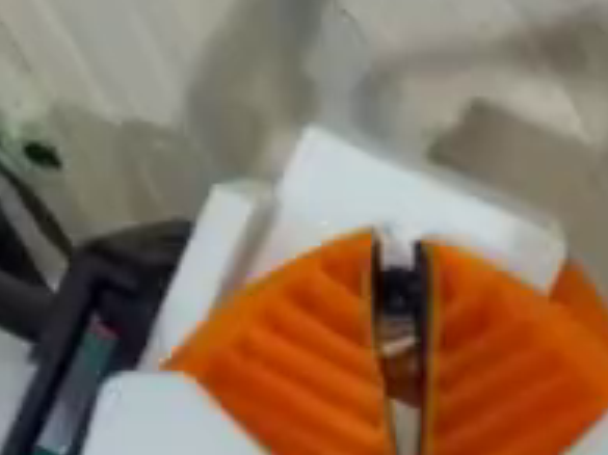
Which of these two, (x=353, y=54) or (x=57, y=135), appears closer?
(x=353, y=54)

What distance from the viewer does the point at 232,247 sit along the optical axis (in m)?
0.205

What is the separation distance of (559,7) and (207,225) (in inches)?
7.75

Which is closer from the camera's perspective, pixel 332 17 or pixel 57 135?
pixel 332 17

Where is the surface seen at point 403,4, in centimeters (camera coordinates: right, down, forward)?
(3.3, -7.3, 37.3)

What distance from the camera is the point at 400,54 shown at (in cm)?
37.6

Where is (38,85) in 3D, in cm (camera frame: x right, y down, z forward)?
(-9.4, -5.1, 41.5)

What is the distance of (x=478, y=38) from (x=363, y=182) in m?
0.175

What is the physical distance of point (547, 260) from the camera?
0.666 ft

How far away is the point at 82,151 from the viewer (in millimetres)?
414

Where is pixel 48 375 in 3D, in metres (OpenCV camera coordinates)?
(-0.044, 0.026, 0.202)

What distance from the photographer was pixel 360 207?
0.207 m

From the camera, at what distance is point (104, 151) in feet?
1.351

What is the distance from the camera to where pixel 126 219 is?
1.355 ft

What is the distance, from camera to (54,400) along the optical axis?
0.205 m

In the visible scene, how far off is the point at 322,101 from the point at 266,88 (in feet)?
0.067

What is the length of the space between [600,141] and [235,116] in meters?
0.124

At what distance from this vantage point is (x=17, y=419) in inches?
7.98

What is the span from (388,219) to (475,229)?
1.6cm

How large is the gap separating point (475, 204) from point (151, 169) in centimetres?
22.2
